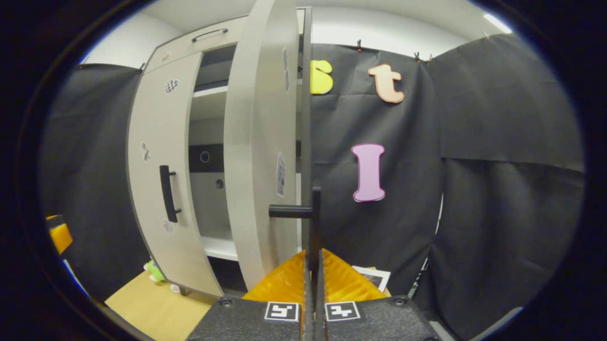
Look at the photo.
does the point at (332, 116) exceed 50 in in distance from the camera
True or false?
False
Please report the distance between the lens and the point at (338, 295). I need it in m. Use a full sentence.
The z-distance from the camera to the point at (338, 295) is 0.068 m.
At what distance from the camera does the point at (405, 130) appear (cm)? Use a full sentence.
The point at (405, 130) sits 80.8 cm from the camera.
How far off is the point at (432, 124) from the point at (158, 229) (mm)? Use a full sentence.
Taking depth into account, the point at (158, 229) and the point at (432, 124) are 1279 mm apart.
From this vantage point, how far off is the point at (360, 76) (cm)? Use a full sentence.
The distance between the lens and the point at (360, 76) is 82.0 cm.
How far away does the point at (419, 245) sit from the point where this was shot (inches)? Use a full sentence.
The distance from the camera to the point at (419, 245) is 33.4 in.
